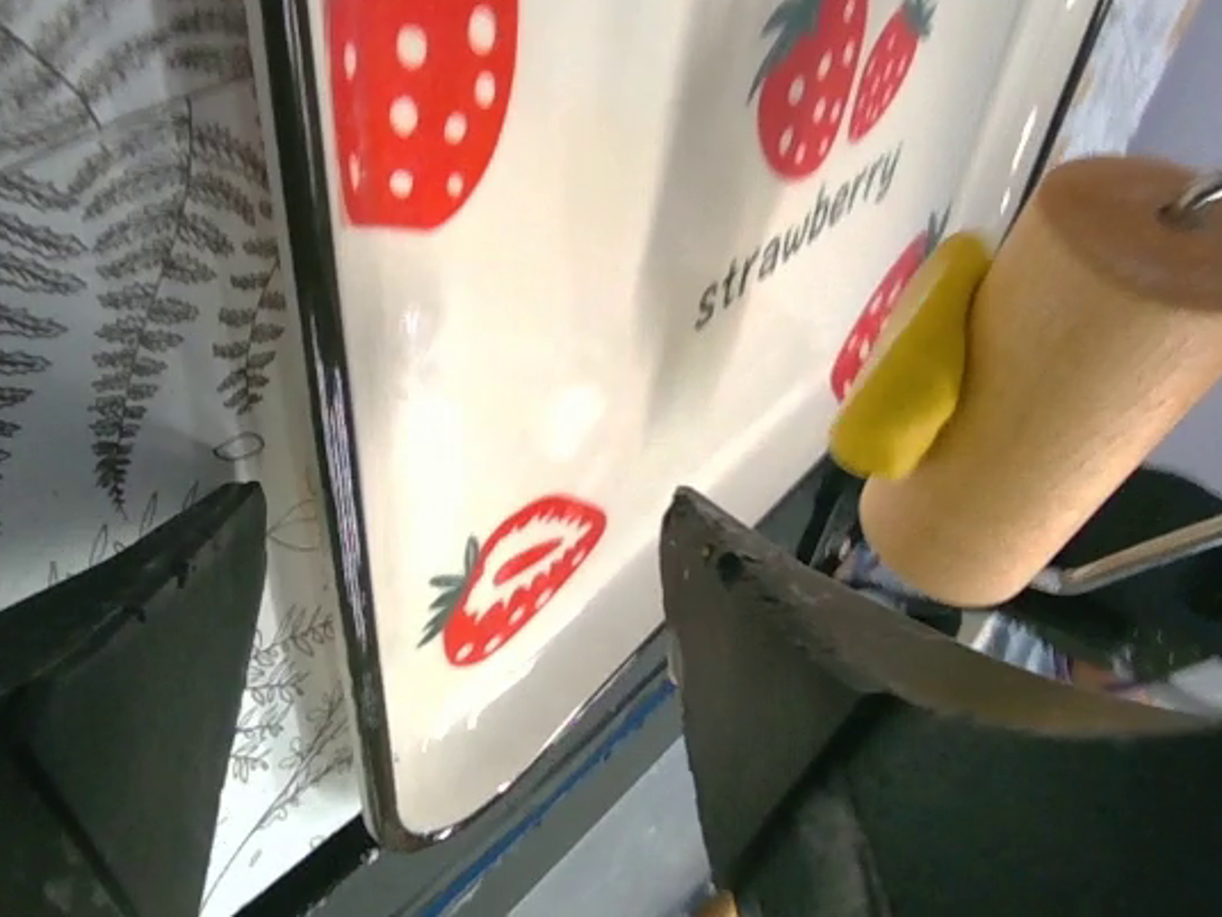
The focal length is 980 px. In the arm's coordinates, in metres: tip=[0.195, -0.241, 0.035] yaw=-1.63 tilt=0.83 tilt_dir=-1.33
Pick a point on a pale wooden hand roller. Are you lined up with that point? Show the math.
Pale wooden hand roller: at (1143, 277)
Where the gripper would land if lowered vertically: (355, 435)
Error right in the image ≈ 0.089 m
Error up in the image ≈ 0.028 m
Image right, in the arm's axes = (cos(yaw), sin(yaw)) = (cos(-1.63), sin(-1.63)) = (-0.059, -0.998)
Image up, in the arm's axes = (-sin(yaw), cos(yaw)) = (0.998, -0.059)
Move = error right × image right + error up × image up = 0.089 × (-0.059, -0.998) + 0.028 × (0.998, -0.059) = (0.023, -0.090) m
Target = tip + move = (0.195, -0.241) + (0.023, -0.090) = (0.218, -0.331) m
Distance to move = √(0.023² + (-0.090)²) = 0.093 m
Lined up (within 0.02 m)? 0.093 ≥ 0.02, so no
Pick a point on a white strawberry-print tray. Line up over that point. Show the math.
White strawberry-print tray: at (666, 60)
Where the gripper would land if lowered vertically: (355, 435)
Error right in the image ≈ 0.078 m
Error up in the image ≈ 0.044 m
Image right, in the arm's axes = (cos(yaw), sin(yaw)) = (cos(-1.63), sin(-1.63)) = (-0.059, -0.998)
Image up, in the arm's axes = (-sin(yaw), cos(yaw)) = (0.998, -0.059)
Move = error right × image right + error up × image up = 0.078 × (-0.059, -0.998) + 0.044 × (0.998, -0.059) = (0.039, -0.080) m
Target = tip + move = (0.195, -0.241) + (0.039, -0.080) = (0.234, -0.321) m
Distance to move = √(0.039² + (-0.080)²) = 0.089 m
Already lined up (within 0.02 m)? 0.089 ≥ 0.02, so no
